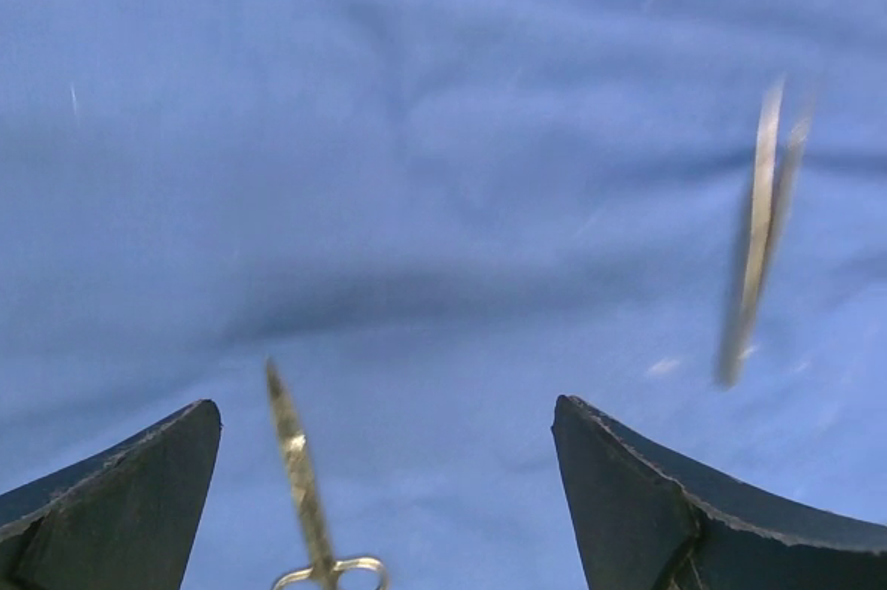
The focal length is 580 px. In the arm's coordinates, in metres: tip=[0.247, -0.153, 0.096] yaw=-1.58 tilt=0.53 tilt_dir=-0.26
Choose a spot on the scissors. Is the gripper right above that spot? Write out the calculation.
Scissors: pixel (325, 569)
Where the gripper would land: (366, 312)
Offset right in the image ≈ -0.020 m
Offset up in the image ≈ -0.125 m
Image right, in the arm's axes = (cos(yaw), sin(yaw)) = (cos(-1.58), sin(-1.58)) = (-0.009, -1.000)
Image up, in the arm's axes = (-sin(yaw), cos(yaw)) = (1.000, -0.009)
Move = offset right × image right + offset up × image up = -0.020 × (-0.009, -1.000) + (-0.125) × (1.000, -0.009) = (-0.125, 0.021) m
Goal = tip + move = (0.247, -0.153) + (-0.125, 0.021) = (0.122, -0.132) m
Distance to move = √((-0.125)² + 0.021²) = 0.127 m
Lined up (within 0.02 m)? 0.127 ≥ 0.02, so no
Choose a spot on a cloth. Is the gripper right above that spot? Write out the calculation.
Cloth: pixel (442, 179)
Where the gripper would land: (366, 312)
Offset right in the image ≈ 0.028 m
Offset up in the image ≈ 0.047 m
Image right, in the arm's axes = (cos(yaw), sin(yaw)) = (cos(-1.58), sin(-1.58)) = (-0.009, -1.000)
Image up, in the arm's axes = (-sin(yaw), cos(yaw)) = (1.000, -0.009)
Move = offset right × image right + offset up × image up = 0.028 × (-0.009, -1.000) + 0.047 × (1.000, -0.009) = (0.047, -0.028) m
Goal = tip + move = (0.247, -0.153) + (0.047, -0.028) = (0.294, -0.181) m
Distance to move = √(0.047² + (-0.028)²) = 0.055 m
Lined up (within 0.02 m)? 0.055 ≥ 0.02, so no
